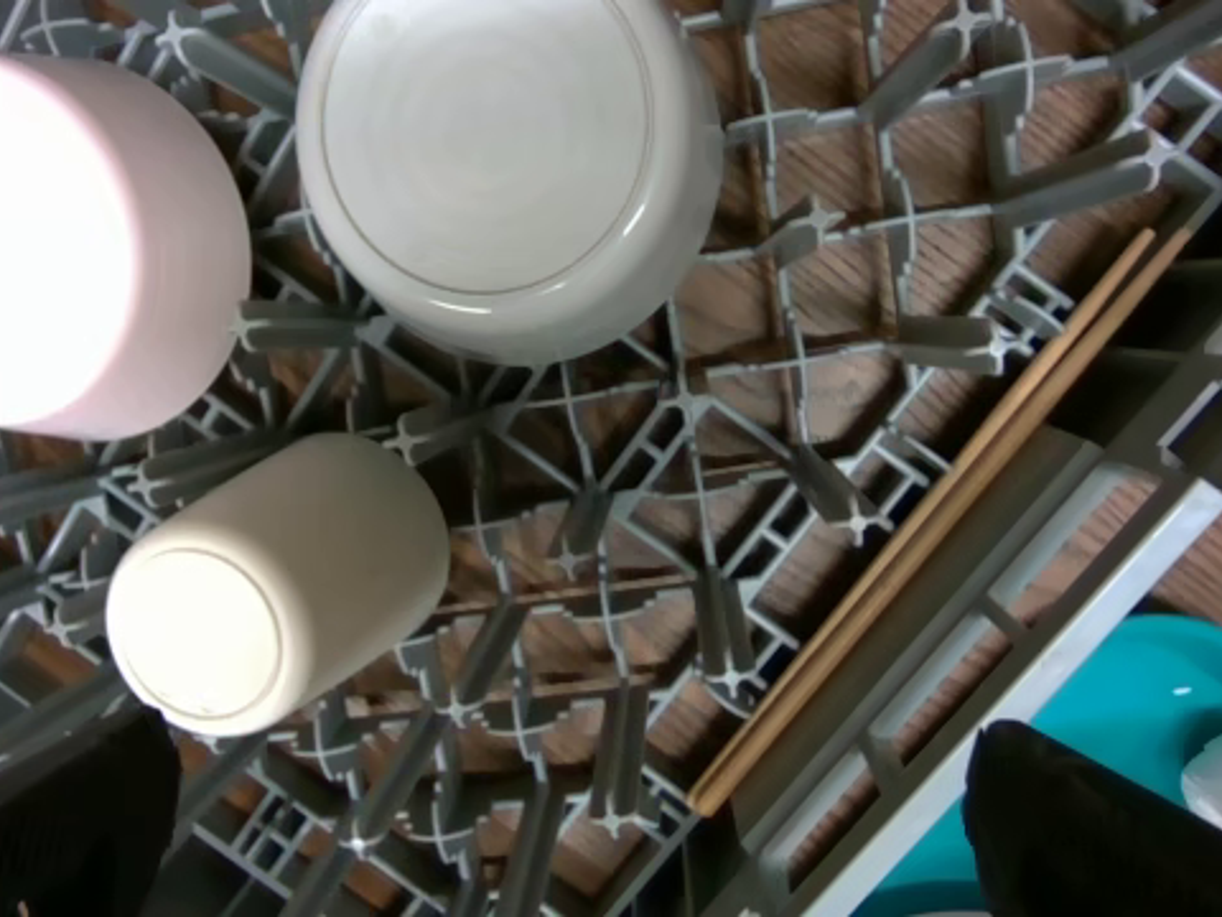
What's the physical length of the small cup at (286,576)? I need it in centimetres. The maximum extent of the small cup at (286,576) is roughly 10.3 centimeters.
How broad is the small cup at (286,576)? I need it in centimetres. For the small cup at (286,576), the width is 6.0 centimeters.
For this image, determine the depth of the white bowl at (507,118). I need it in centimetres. The white bowl at (507,118) has a depth from the camera of 19.8 centimeters.
